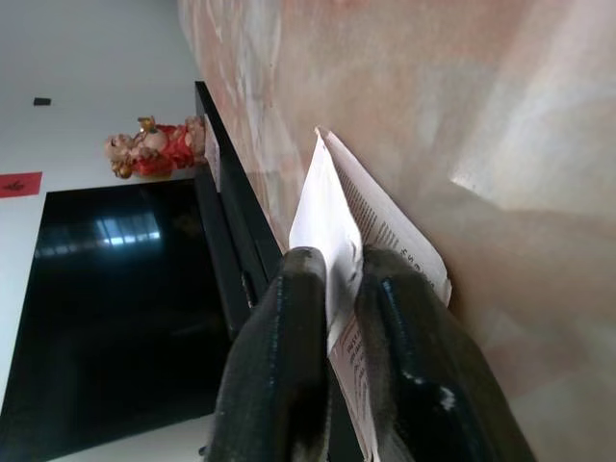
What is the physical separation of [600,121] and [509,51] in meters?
0.024

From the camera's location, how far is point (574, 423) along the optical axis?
0.074m

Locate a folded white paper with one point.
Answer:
(332,206)

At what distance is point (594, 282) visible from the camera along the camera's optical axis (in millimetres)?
67

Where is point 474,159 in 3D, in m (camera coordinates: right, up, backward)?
(0.038, 0.017, -0.088)

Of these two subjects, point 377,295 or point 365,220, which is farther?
point 365,220

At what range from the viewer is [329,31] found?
0.146 metres

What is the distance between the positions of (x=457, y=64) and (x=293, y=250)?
2.39 inches

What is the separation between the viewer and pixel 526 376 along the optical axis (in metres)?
0.083

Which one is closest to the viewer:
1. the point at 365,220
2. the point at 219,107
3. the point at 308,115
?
the point at 365,220

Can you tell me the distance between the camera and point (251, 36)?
24.5 centimetres

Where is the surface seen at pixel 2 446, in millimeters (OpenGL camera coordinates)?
(-683, -476, -858)

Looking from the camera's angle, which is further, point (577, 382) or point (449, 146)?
point (449, 146)

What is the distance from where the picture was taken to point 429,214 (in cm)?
10.5

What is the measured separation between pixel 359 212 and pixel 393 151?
3.0cm

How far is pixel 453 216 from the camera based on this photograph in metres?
0.096

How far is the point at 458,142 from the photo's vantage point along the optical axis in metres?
0.093
